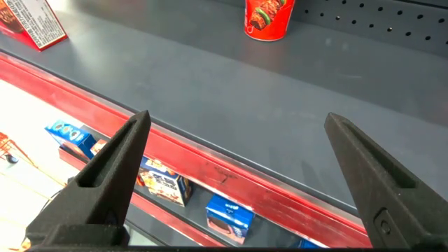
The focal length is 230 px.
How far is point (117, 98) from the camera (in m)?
0.270
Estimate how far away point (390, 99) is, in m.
0.277
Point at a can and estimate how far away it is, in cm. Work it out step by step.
Position in the image: (268, 12)
Edge pixels: (244, 20), (288, 20)
Apparent size = 288 - 244 = 44 px
Real size: about 6.2 cm
Distance from the camera = focal length * real size / apparent size = 230 * 6.2 / 44 = 32.4 cm
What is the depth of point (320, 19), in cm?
36.3
